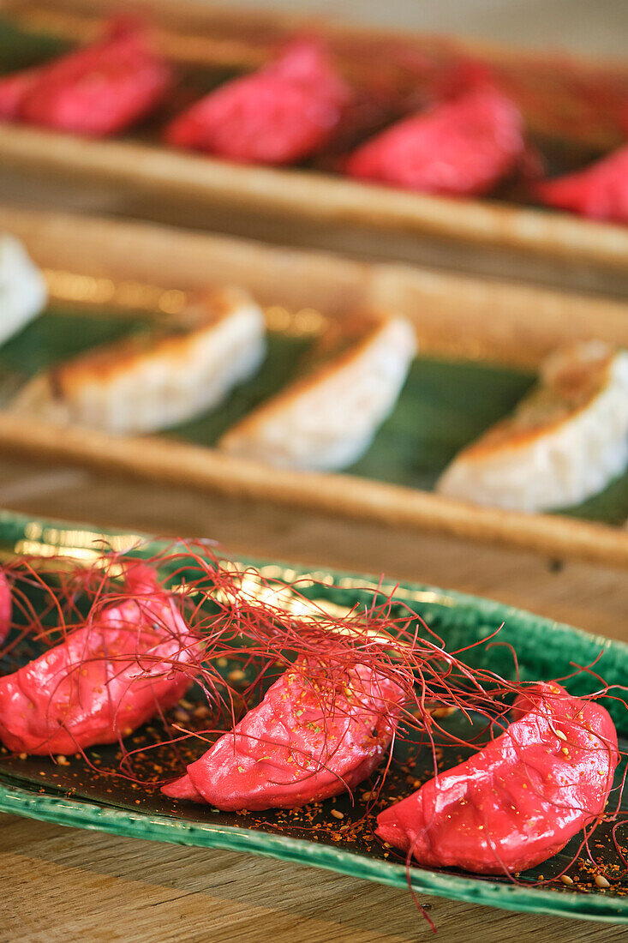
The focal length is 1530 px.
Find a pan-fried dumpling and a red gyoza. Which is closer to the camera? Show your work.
Pan-fried dumpling: pixel (156, 369), depth ≈ 56.9 cm
Red gyoza: pixel (297, 742), depth ≈ 38.9 cm
Depths: 38.9 < 56.9
Closer to the camera: red gyoza
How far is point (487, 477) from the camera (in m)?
0.516
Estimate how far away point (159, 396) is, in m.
0.571
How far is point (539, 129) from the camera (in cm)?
68.5
